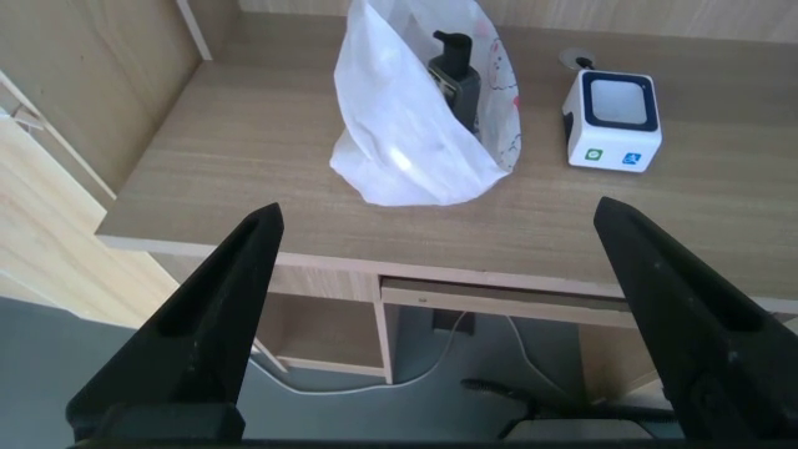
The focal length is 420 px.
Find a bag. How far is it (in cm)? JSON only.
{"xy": [412, 157], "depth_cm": 43.1}
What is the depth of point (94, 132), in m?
0.482
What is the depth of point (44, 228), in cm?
61.6
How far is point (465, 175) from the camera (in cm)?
42.2
